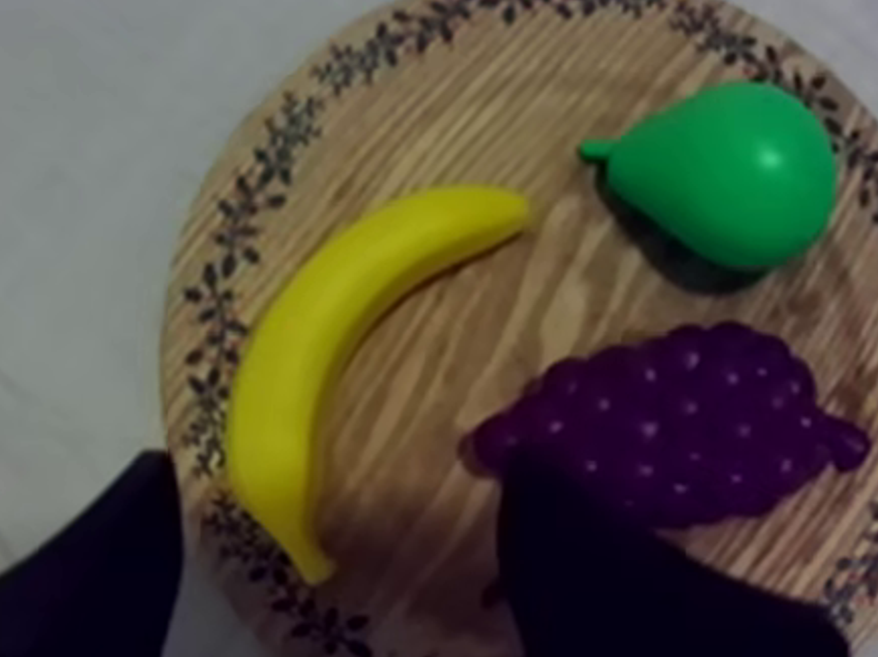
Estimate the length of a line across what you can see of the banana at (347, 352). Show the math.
Real span ≈ 13.5 cm
Edges: (254, 517), (442, 187)
Span in the image = √((442 − 254)² + (517 − 187)²) = 380 px
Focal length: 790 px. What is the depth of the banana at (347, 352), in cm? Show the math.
Depth = focal length × real span / span in the image = 790 × 13.5 / 380 = 28.1 cm
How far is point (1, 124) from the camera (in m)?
0.360
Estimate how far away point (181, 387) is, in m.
0.300
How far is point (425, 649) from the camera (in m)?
0.269
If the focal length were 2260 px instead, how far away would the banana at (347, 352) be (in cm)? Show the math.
Depth = focal length × real span / span in the image = 2260 × 13.5 / 380 = 80.3 cm
